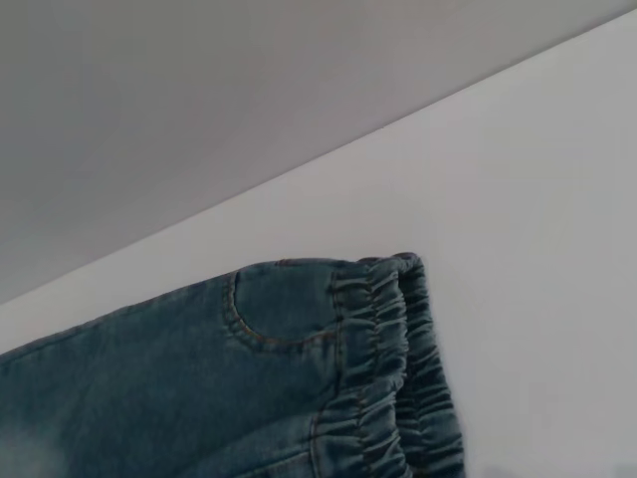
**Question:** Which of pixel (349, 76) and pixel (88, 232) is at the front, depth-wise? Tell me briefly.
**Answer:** Pixel (349, 76) is nearer.

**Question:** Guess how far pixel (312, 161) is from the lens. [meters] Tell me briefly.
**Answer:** Its depth is about 0.529 meters.

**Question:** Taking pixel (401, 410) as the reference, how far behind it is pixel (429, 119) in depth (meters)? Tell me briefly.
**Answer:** The gap is 0.136 meters.

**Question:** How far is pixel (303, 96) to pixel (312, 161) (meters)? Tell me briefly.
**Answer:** It comes to 0.089 meters.

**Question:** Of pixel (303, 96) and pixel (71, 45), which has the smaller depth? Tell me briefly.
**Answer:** Pixel (71, 45) is in front.

